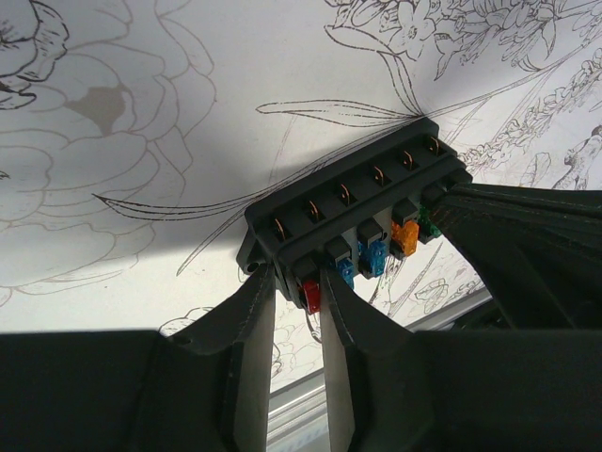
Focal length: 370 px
Out of the surface at (283, 373) and the surface at (557, 322), which one is the farther away?
It would be the surface at (283, 373).
Give the depth of the surface at (506, 34) relative to the camera.
That's 159 millimetres.
Which one's nearer, the surface at (314, 114) or the surface at (198, 333)?
It's the surface at (198, 333).
How far apart, point to point, are the surface at (557, 322) and the surface at (506, 34)?
Straight line: 122 millimetres.
Please estimate how far the surface at (283, 373) lies from the surface at (452, 311).
It's about 215 millimetres.
Tell which is farther away: the surface at (452, 311) or the surface at (402, 192).
The surface at (452, 311) is farther.
Distance of the surface at (314, 114) relative to the surface at (402, 192)?
Looks like 48 millimetres.
